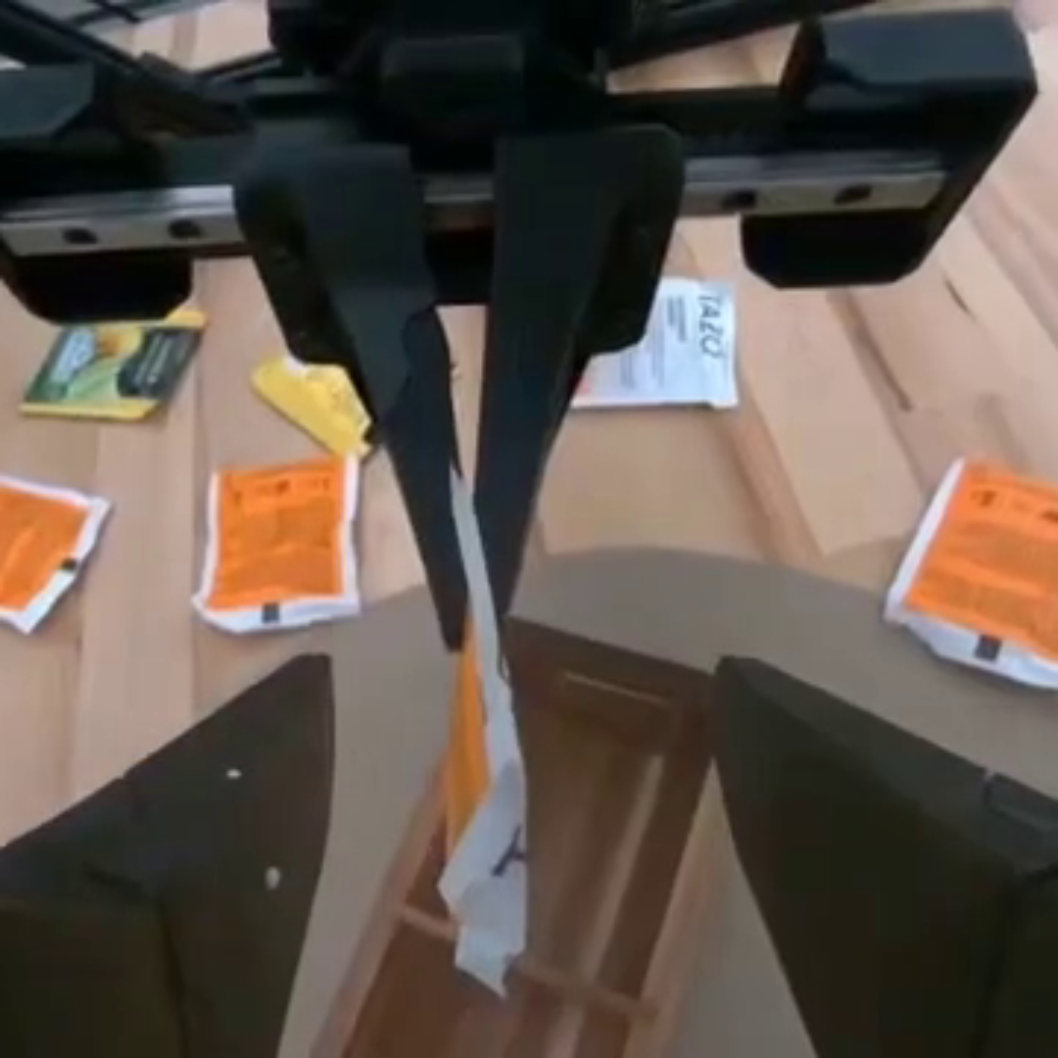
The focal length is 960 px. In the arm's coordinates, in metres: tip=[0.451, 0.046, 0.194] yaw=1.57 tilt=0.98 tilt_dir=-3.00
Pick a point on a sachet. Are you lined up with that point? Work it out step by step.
Sachet: at (477, 750)
Going straight down, the gripper lands at: (617, 963)
Offset right in the picture ≈ -0.011 m
Offset up in the picture ≈ 0.002 m
Picture right, in the arm's axes = (cos(yaw), sin(yaw)) = (cos(1.57), sin(1.57)) = (0.001, 1.000)
Picture up, in the arm's axes = (-sin(yaw), cos(yaw)) = (-1.000, 0.001)
Move = offset right × picture right + offset up × picture up = -0.011 × (0.001, 1.000) + 0.002 × (-1.000, 0.001) = (-0.002, -0.011) m
Goal = tip + move = (0.451, 0.046) + (-0.002, -0.011) = (0.449, 0.035) m
Distance to move = √((-0.002)² + (-0.011)²) = 0.011 m
Lined up (within 0.02 m)? 0.011 < 0.02, so yes
